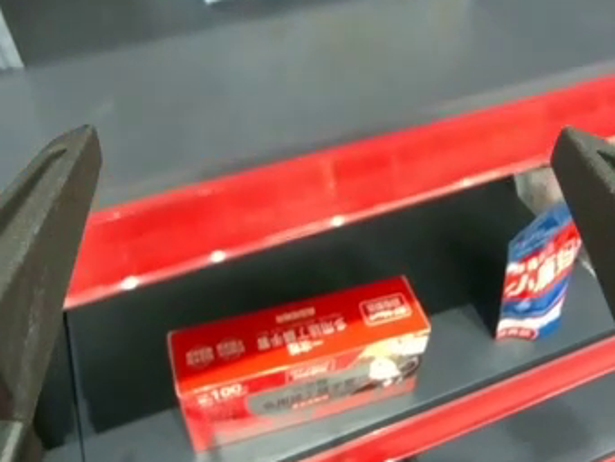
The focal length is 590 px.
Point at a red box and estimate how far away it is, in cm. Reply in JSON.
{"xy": [296, 356], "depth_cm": 52.9}
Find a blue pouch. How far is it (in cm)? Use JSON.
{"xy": [540, 278], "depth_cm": 61.9}
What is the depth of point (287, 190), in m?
0.29
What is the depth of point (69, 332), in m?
0.70
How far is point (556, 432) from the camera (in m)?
0.97
